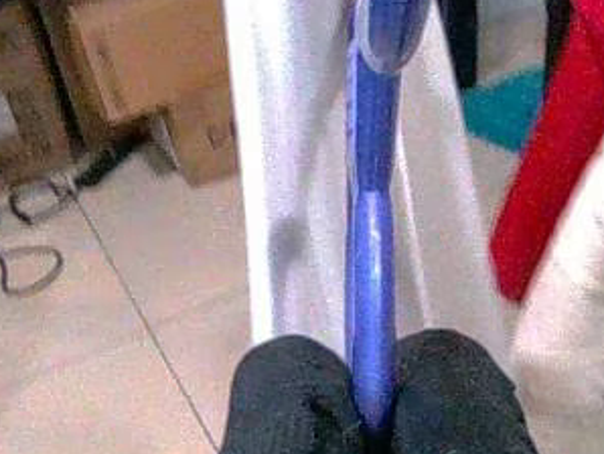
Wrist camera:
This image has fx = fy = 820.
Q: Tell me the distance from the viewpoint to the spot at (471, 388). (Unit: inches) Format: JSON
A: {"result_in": 3.1}
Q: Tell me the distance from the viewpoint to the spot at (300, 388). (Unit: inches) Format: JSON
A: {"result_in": 3.1}
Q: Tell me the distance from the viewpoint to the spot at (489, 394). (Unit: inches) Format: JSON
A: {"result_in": 3.1}
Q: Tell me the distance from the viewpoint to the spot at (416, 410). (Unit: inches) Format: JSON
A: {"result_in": 3.0}
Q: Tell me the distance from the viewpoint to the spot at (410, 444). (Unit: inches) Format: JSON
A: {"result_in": 2.9}
